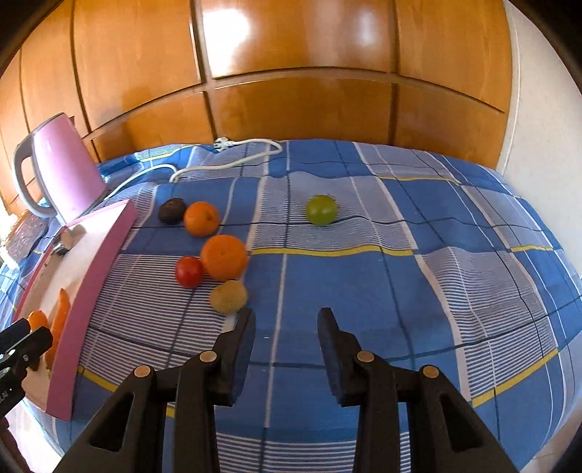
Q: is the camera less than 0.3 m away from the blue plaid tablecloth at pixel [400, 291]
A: Yes.
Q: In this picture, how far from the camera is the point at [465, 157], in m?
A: The camera is 0.401 m from the point at [465, 157].
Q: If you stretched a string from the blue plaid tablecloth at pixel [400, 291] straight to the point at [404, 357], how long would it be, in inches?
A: It comes to 2.4 in.
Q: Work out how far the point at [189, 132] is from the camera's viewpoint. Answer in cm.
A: It's about 41.8 cm away.
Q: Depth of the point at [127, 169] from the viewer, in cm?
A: 44.0 cm, roughly.
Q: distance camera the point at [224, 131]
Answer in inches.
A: Roughly 16.7 in.
